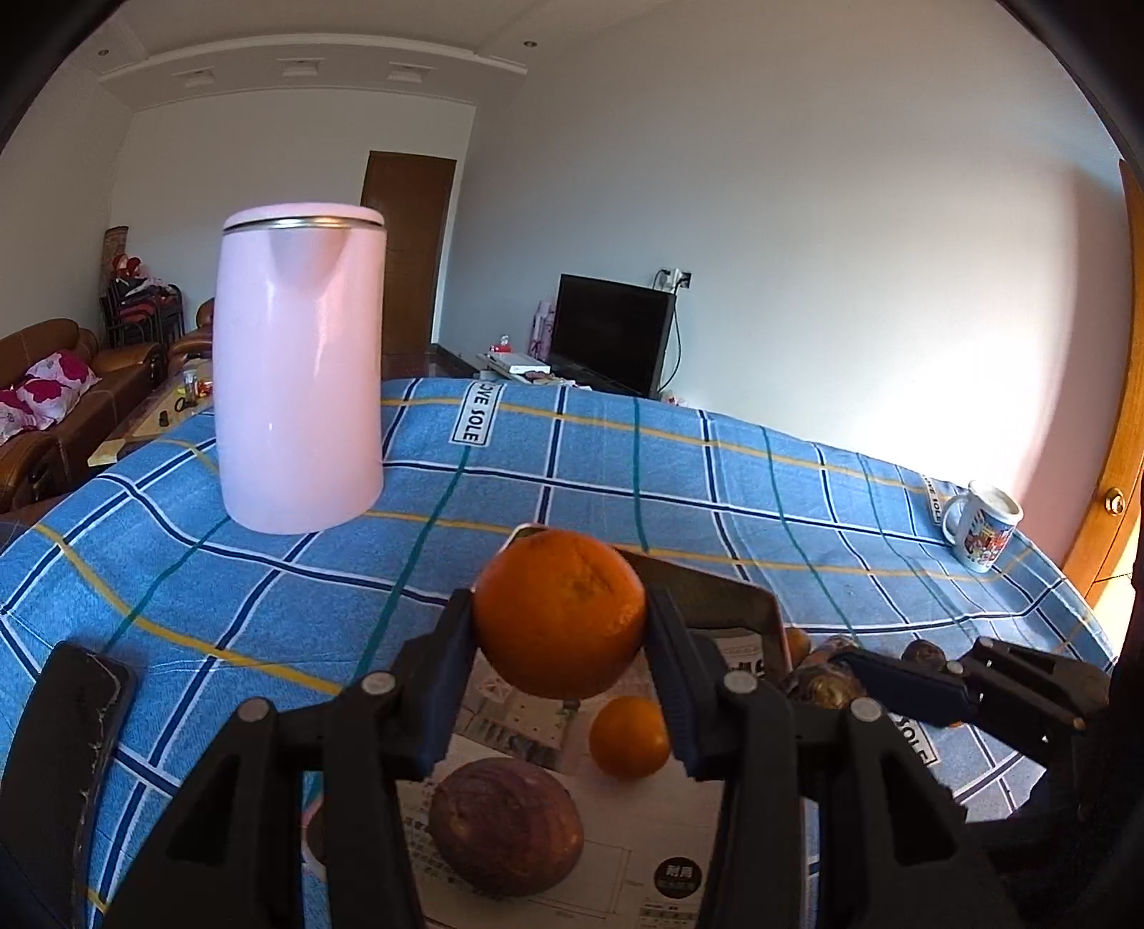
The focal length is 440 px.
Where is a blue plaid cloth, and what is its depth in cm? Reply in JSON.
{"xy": [200, 640], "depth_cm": 15.7}
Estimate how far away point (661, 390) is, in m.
1.788
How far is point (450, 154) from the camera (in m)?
3.267
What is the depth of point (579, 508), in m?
0.354
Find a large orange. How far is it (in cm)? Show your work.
Location: (558, 604)
Opposite edges: (473, 606), (644, 621)
Size in pixels = √((644 - 473)² + (621 - 606)²) = 172 px
True size ≈ 4.2 cm
Distance from the camera = focal length · true size / size in pixels = 440 · 4.2 / 172 = 10.7 cm
